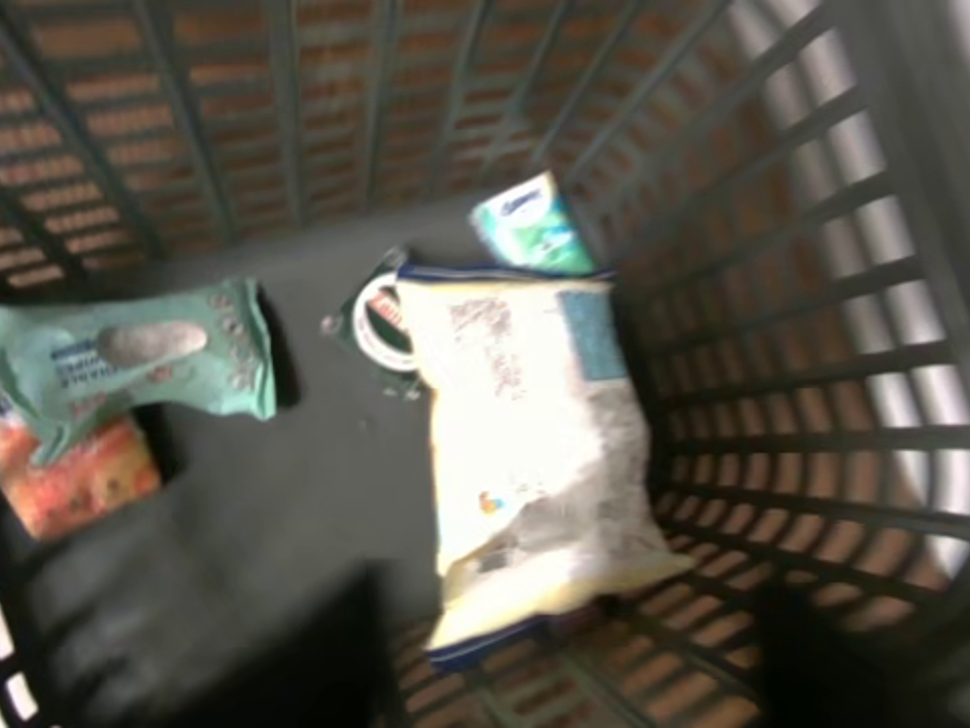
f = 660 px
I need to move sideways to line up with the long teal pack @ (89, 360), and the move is 21 cm left.
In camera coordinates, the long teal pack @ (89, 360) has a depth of 29 cm.
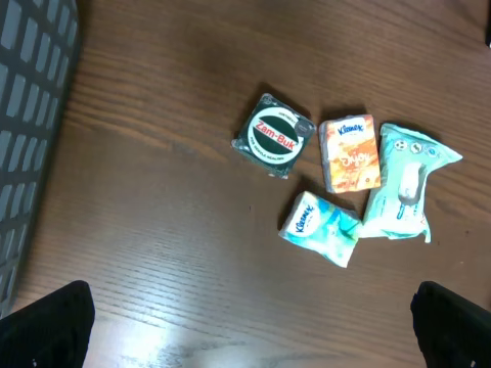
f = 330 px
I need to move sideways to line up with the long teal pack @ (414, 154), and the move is 17 cm right.
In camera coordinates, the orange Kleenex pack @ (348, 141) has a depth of 33 cm.
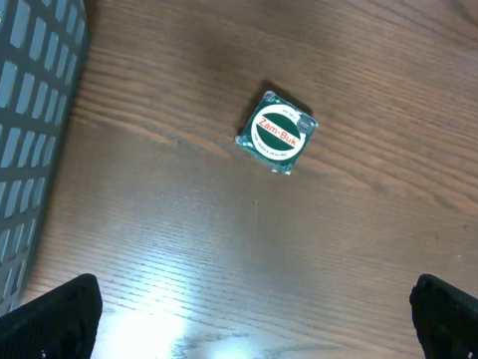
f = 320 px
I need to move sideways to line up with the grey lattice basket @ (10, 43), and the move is 13 cm left.
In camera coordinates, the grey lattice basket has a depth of 18 cm.
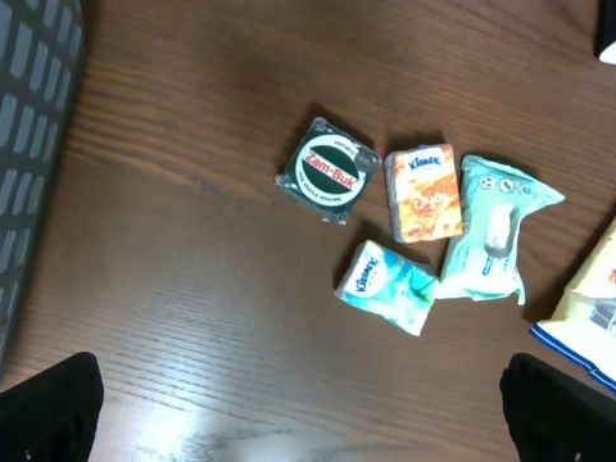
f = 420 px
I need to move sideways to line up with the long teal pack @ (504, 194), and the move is 17 cm right.
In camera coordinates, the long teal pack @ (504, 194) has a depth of 33 cm.
